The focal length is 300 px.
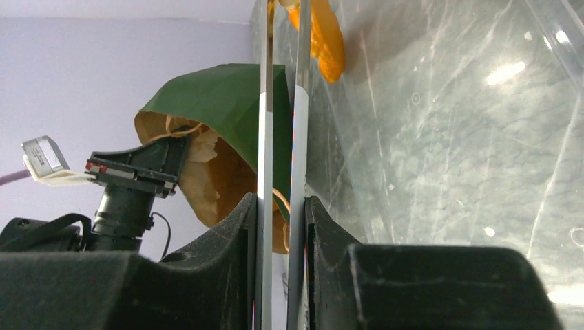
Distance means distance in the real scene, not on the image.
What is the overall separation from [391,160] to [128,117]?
661 millimetres

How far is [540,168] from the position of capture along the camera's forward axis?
0.178m

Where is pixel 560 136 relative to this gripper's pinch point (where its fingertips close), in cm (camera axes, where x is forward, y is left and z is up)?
(1.7, -15.3, 3.4)

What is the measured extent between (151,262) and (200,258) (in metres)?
0.029

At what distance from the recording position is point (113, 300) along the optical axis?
0.110 feet

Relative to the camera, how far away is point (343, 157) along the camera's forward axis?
41.0 cm

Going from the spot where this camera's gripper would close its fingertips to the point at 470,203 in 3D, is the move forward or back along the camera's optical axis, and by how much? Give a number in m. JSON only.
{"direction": "forward", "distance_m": 0.078}

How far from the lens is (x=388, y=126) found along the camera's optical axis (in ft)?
1.015

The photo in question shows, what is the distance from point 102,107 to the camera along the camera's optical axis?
27.65 inches

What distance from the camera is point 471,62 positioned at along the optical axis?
211 mm

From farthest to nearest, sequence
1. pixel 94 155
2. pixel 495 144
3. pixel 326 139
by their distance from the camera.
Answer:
pixel 326 139 → pixel 94 155 → pixel 495 144

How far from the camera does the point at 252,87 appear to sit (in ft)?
1.308

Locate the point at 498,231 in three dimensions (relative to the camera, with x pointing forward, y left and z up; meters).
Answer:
(0.208, -0.142, -0.048)

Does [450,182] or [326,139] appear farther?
[326,139]

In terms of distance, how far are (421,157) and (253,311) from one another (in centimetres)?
21.4

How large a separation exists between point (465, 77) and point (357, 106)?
0.150 meters

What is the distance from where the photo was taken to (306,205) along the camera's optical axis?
0.408 ft

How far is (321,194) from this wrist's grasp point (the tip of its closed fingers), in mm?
354

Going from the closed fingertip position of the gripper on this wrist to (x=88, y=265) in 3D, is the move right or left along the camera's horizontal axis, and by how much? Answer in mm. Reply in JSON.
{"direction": "left", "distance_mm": 17}

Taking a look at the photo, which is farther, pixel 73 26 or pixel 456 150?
pixel 73 26

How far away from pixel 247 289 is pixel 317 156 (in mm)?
401

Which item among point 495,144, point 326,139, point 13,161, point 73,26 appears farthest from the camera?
point 73,26

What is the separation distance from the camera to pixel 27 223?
1.018ft

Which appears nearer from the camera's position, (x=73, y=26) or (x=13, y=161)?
(x=13, y=161)

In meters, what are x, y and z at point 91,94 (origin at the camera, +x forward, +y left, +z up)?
(0.697, 0.484, 0.163)

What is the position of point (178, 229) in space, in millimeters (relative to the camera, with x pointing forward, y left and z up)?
(740, 295, -165)

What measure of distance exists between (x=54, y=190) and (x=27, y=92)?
226 mm
